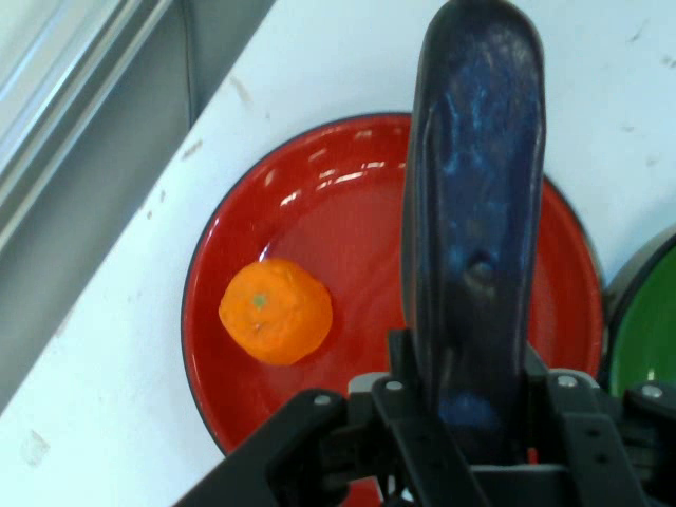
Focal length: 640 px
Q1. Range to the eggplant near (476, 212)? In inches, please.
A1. ~5.4 in

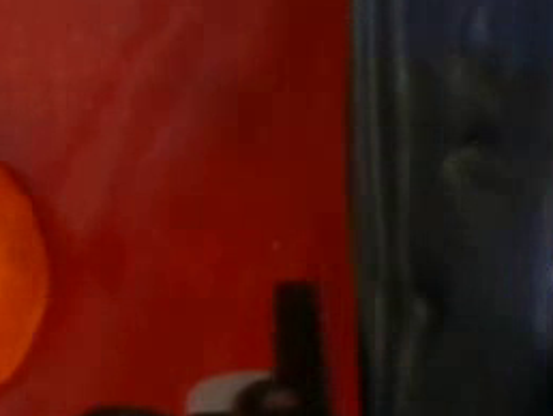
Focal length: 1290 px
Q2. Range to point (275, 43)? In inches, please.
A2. ~10.6 in

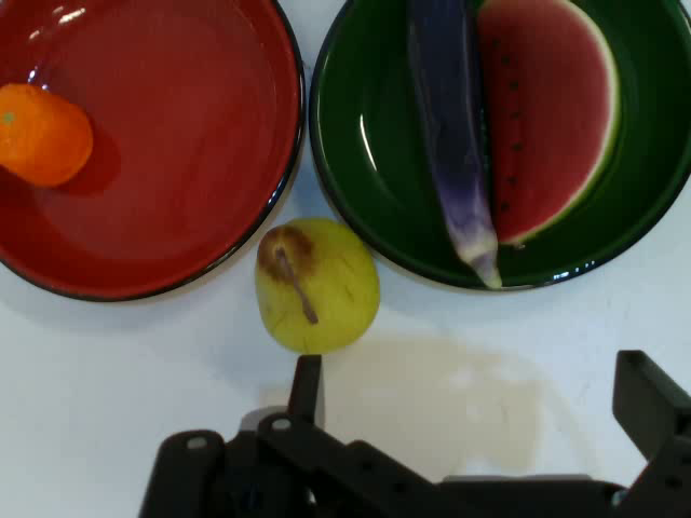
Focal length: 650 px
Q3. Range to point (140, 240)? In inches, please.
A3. ~17.4 in

